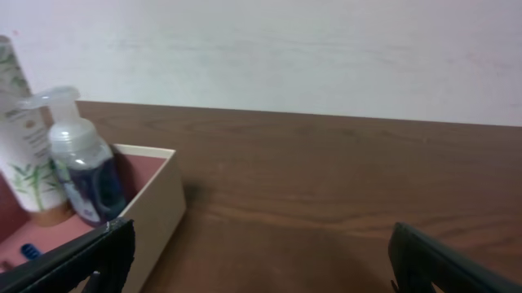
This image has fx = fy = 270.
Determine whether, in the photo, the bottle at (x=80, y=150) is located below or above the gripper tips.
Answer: above
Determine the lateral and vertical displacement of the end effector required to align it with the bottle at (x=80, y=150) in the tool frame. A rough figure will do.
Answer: left by 181 mm and down by 44 mm
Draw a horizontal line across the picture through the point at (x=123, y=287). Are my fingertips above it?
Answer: yes
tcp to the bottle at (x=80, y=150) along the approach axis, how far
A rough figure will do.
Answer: 166 mm
